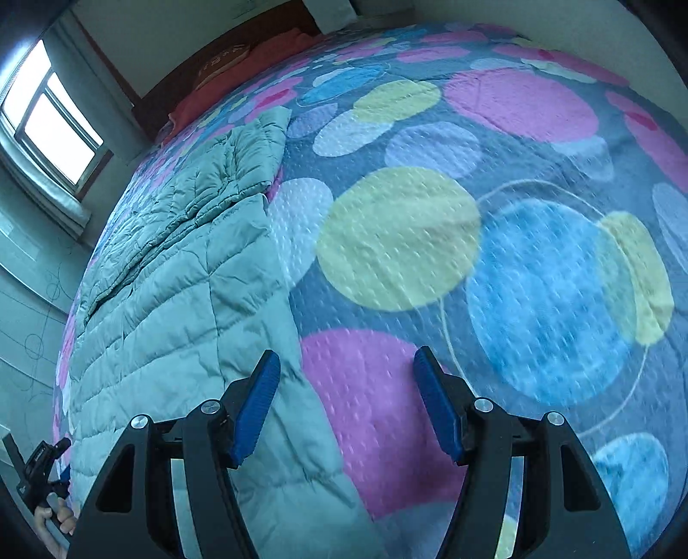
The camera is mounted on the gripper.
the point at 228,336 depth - 5.9 inches.
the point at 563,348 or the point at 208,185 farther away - The point at 208,185.
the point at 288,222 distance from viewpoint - 7.9 inches.
